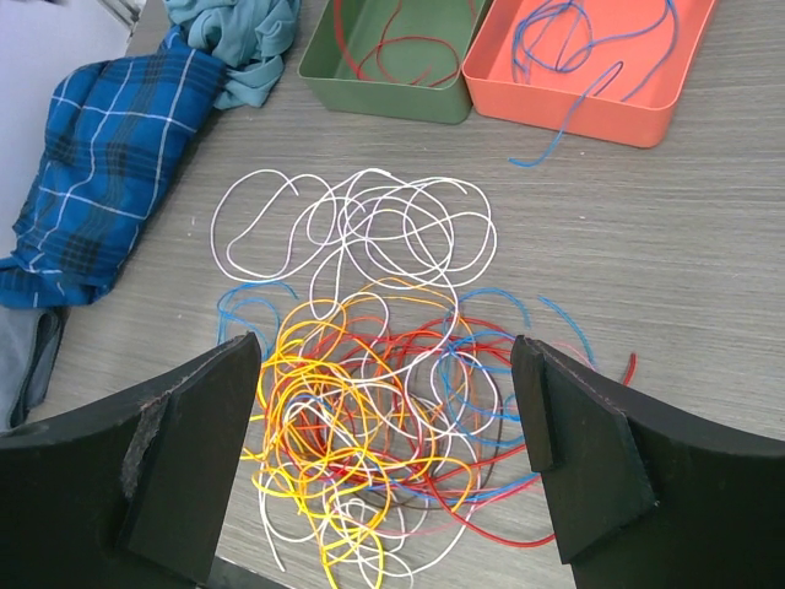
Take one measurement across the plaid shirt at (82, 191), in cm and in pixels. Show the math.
Real size ≈ 38.4 cm
Edge pixels: (21, 306), (169, 32)
Size in pixels = √((169 − 21)² + (306 − 32)²) = 311 px
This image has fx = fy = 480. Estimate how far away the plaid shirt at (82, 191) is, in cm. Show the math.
Distance from the camera = focal length × real size / size in pixels = 480 × 38.4 / 311 = 59.3 cm
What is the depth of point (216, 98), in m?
0.591
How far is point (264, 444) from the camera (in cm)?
44.8
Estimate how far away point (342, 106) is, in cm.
53.3
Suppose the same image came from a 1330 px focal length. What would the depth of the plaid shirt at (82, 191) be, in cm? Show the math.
Distance from the camera = focal length × real size / size in pixels = 1330 × 38.4 / 311 = 164.2 cm
